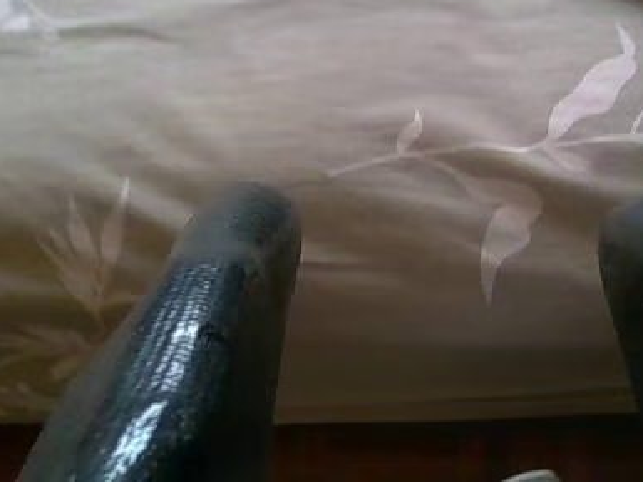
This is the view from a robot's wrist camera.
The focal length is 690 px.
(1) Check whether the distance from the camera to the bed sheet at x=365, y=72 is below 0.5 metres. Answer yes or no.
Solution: yes
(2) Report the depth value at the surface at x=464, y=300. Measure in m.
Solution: 0.311 metres
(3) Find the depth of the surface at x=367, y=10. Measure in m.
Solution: 0.343 metres
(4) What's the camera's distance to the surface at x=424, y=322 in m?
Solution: 0.324 metres
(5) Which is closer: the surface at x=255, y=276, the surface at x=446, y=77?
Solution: the surface at x=255, y=276
